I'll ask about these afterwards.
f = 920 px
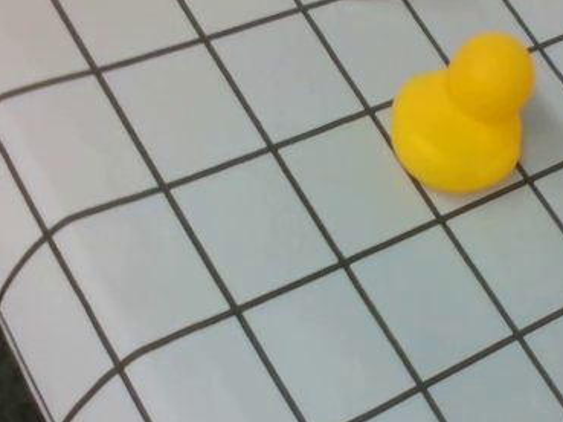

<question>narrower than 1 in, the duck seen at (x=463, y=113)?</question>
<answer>nope</answer>
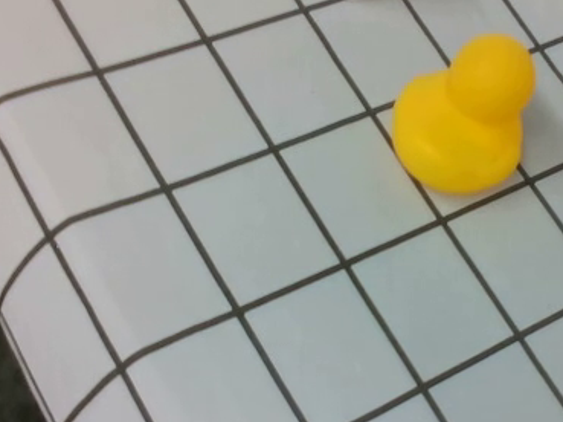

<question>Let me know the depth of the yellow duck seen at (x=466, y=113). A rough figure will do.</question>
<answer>12 in</answer>
